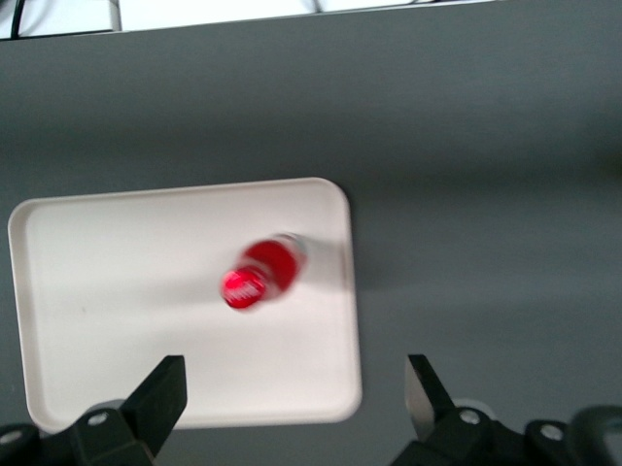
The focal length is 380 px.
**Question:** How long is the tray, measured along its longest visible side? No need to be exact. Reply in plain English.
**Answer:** 0.39m end to end.

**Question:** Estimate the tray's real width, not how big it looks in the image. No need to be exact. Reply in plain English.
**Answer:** 0.27m or so.

